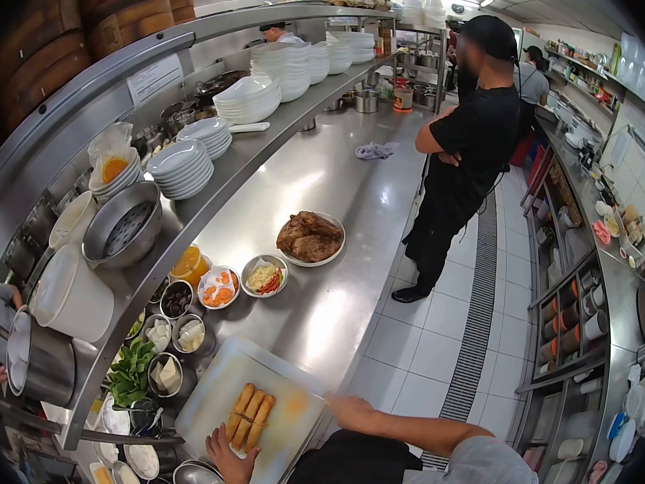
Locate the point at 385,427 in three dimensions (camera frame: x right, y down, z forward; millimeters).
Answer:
(126, 367, 376)

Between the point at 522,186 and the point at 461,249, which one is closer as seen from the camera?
the point at 461,249

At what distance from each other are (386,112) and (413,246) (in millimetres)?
1207

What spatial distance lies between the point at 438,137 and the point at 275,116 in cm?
52.4

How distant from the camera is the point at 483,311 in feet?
4.981

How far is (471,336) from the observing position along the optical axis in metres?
1.425

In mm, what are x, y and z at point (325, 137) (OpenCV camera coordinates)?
(23, -679, 1506)

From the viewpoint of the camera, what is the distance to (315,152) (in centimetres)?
154.8

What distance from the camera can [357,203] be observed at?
40.80 inches

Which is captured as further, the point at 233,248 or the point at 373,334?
the point at 233,248

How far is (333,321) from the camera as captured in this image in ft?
2.285

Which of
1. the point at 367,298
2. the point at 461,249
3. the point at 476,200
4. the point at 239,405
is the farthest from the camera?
the point at 461,249

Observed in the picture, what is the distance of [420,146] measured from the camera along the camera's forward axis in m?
0.785

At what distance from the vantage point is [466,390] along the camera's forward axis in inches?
47.57

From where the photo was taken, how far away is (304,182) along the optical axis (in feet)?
5.056

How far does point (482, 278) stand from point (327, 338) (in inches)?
64.54

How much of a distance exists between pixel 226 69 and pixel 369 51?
2843 mm

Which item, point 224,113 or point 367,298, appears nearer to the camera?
point 224,113

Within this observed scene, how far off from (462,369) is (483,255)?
3.362ft

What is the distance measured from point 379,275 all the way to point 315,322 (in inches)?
10.08

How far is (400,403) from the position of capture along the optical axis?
47.66 inches

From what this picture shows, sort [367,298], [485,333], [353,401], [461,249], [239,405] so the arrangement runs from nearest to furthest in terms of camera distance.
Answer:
1. [353,401]
2. [239,405]
3. [367,298]
4. [485,333]
5. [461,249]

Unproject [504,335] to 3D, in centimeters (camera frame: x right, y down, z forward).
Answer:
(133.8, 67.8, 134.6)
